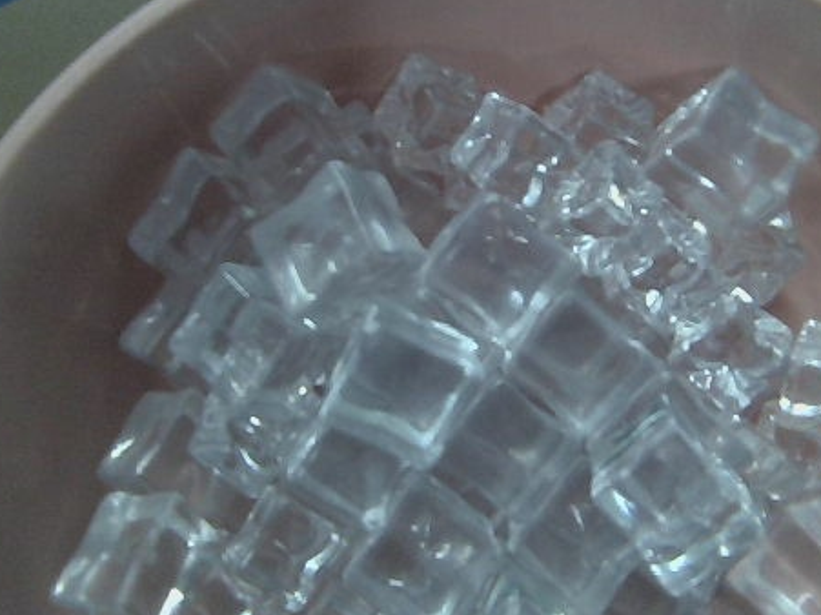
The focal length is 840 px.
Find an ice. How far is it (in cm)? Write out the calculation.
Location: (727, 157)
Edges: (677, 111), (787, 200)
Apparent size = √((787 - 677)² + (200 - 111)²) = 141 px
Physical size ≈ 2.9 cm
Distance from the camera = focal length · physical size / apparent size = 840 · 2.9 / 141 = 17.3 cm
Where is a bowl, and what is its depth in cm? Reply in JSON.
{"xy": [8, 393], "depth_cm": 15.0}
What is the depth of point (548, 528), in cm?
16.9
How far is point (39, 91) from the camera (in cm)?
22.4
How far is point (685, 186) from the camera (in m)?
0.176
